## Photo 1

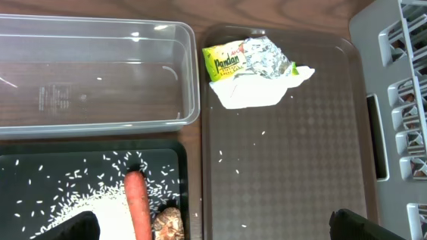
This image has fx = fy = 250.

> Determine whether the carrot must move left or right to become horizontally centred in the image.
right
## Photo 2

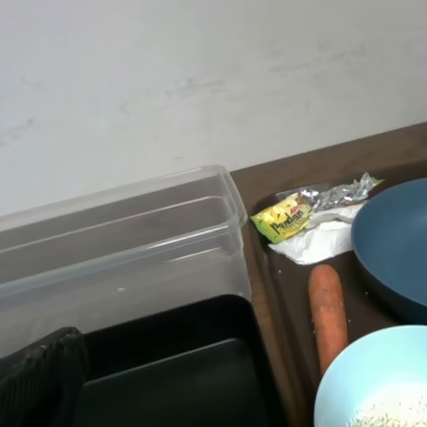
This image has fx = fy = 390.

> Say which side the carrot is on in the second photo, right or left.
right
